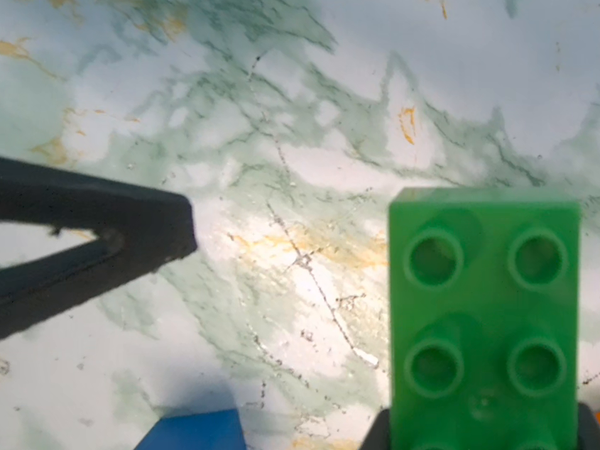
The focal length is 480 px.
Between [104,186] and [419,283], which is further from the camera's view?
[104,186]

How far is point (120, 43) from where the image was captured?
0.609 feet

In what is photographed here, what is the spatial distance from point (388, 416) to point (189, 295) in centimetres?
13.1

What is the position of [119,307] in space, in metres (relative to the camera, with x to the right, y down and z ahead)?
(-0.062, 0.027, 0.218)

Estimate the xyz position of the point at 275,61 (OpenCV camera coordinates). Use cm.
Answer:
(-0.7, -5.3, 17.1)

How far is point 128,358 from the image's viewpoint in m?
0.22

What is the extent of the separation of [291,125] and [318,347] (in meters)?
0.08

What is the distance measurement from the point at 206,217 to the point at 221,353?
5.1 cm

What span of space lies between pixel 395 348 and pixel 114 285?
0.251 feet

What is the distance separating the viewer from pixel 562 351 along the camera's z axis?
0.214 feet

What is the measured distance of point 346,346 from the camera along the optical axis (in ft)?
0.64

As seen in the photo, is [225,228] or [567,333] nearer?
[567,333]

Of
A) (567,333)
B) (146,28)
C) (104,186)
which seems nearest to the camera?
(567,333)

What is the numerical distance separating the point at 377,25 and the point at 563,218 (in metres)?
0.11

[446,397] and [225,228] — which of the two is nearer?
[446,397]

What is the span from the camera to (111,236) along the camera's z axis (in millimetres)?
124

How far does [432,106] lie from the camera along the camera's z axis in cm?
15.8

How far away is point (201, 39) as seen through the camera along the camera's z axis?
176 millimetres

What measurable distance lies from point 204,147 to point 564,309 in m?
0.15

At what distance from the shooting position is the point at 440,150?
0.16 m

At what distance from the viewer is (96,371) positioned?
22.9cm

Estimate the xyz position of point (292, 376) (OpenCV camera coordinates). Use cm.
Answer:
(0.0, 5.5, 20.5)

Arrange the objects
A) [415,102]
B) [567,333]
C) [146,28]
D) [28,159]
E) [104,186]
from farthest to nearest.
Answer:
[28,159] → [146,28] → [415,102] → [104,186] → [567,333]
